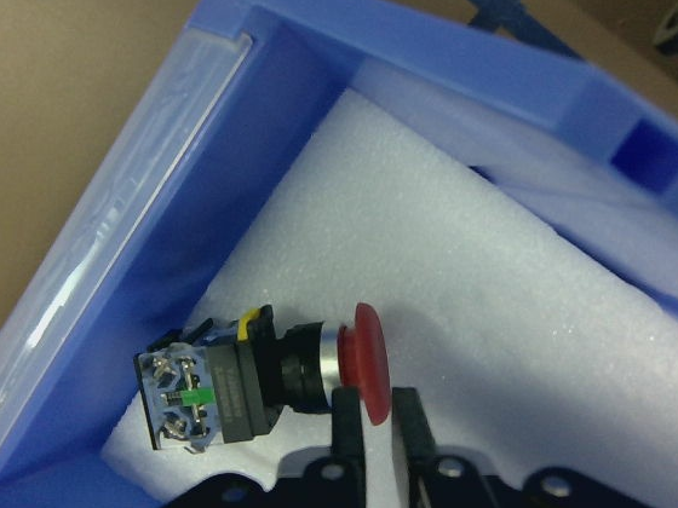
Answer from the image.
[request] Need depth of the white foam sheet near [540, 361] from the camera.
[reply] About 20.0 centimeters.
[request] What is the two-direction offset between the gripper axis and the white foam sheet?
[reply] Jog 6.2 centimeters to the right and 0.4 centimeters up.
